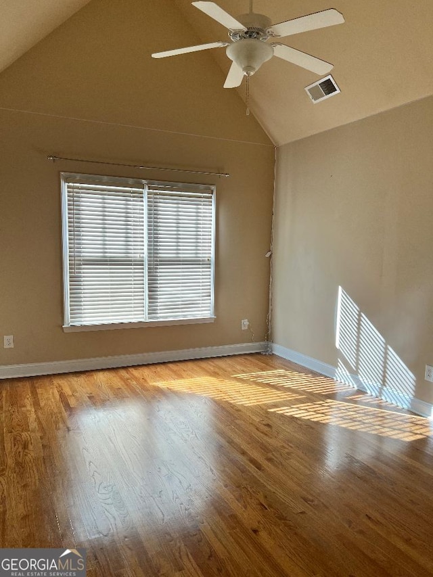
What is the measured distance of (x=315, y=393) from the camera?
13.1ft

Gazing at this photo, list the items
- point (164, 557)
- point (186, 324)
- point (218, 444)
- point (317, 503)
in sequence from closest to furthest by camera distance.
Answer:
point (164, 557) → point (317, 503) → point (218, 444) → point (186, 324)

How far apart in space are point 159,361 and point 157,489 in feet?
8.41

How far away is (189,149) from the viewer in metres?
4.78

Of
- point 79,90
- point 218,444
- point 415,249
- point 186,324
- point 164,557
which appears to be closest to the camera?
point 164,557

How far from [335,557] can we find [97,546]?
106 centimetres

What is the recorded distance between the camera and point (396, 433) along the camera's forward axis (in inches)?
123

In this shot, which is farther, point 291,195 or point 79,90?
point 291,195

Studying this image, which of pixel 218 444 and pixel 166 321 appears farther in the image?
pixel 166 321

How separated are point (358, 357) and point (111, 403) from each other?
7.80ft

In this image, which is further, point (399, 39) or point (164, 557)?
point (399, 39)

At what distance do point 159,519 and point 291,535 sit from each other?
648 millimetres

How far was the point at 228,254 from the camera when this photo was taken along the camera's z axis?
5.13 metres

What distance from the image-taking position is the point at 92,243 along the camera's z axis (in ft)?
14.5

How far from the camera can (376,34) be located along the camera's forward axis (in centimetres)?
318

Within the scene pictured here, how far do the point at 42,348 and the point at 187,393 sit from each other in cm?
161

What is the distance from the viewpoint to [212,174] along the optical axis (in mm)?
4922

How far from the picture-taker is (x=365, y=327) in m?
4.03

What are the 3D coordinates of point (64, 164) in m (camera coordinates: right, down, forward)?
(-1.53, -1.25, 4.22)

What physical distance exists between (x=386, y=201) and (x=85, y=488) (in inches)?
129

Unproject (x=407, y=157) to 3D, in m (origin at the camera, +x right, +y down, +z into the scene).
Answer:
(1.62, -1.11, 3.55)

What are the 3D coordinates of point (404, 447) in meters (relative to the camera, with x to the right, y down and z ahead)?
(1.30, 1.10, 2.90)

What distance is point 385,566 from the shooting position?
1.79 metres
